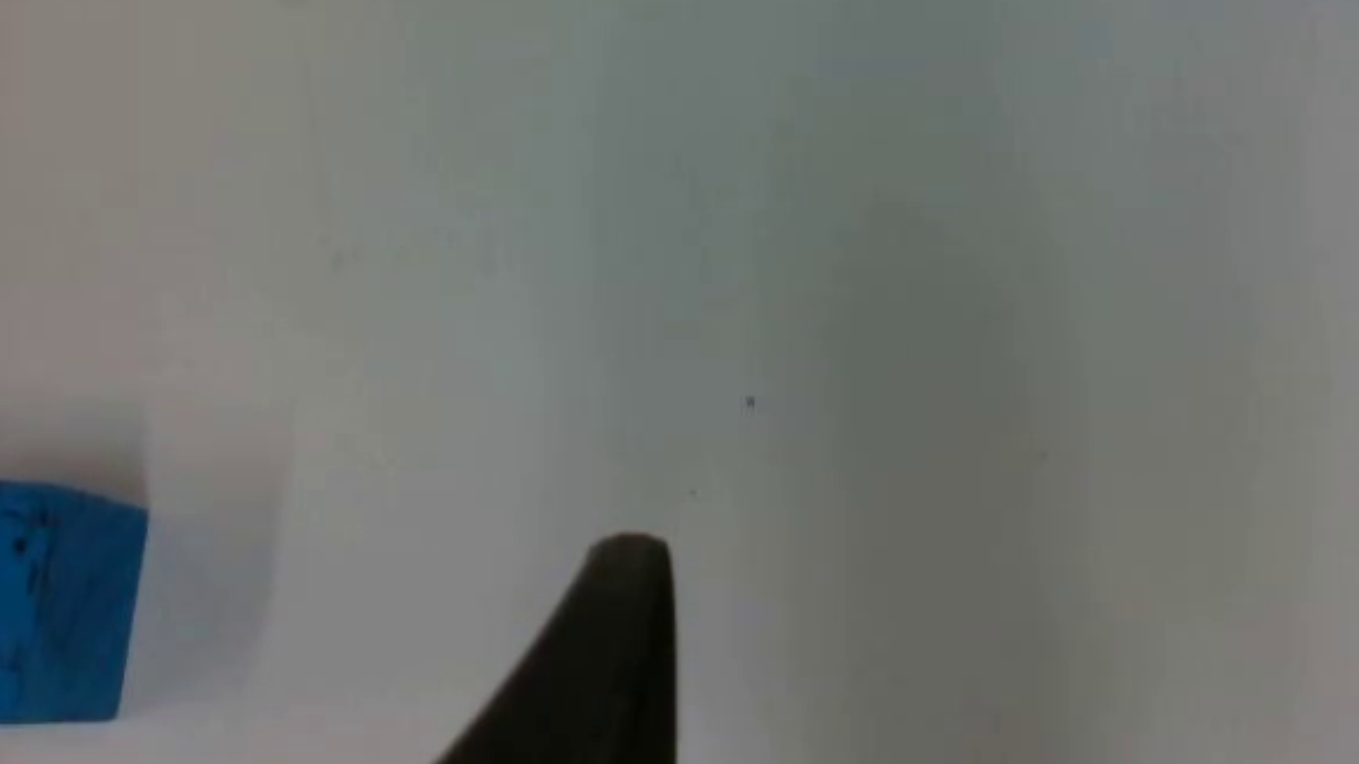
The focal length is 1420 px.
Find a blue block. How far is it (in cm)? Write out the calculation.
Location: (64, 547)
Opposite edges: (67, 490), (67, 720)
Size in the image = 720 - 490 = 230 px
Physical size ≈ 5.1 cm
Depth = focal length * physical size / size in the image = 1420 * 5.1 / 230 = 31.5 cm
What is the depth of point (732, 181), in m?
0.38
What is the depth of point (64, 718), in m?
0.32
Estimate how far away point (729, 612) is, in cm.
34.6
